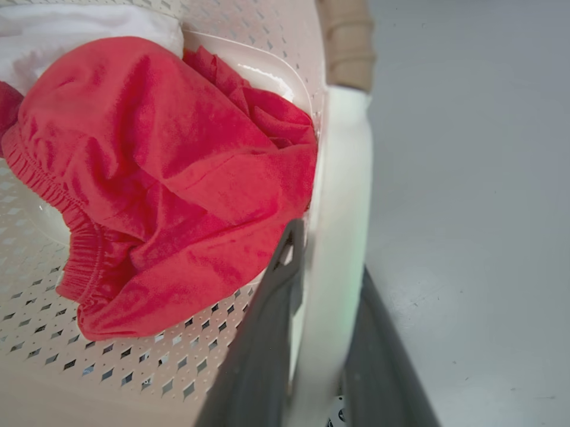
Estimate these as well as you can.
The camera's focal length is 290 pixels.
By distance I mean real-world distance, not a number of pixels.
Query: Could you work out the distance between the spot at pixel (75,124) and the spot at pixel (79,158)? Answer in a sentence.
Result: A string stretched from the spot at pixel (75,124) to the spot at pixel (79,158) would measure 19 mm.
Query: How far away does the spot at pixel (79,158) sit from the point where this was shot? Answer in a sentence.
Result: In camera coordinates, the spot at pixel (79,158) has a depth of 171 mm.
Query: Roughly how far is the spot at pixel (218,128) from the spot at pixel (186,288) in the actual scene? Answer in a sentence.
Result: From the spot at pixel (218,128) to the spot at pixel (186,288) it is 97 mm.
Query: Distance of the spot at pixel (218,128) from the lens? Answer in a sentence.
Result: The spot at pixel (218,128) sits 178 mm from the camera.
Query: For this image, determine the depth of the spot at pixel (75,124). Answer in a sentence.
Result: The distance between the lens and the spot at pixel (75,124) is 168 mm.
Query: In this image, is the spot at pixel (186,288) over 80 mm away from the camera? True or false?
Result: True.
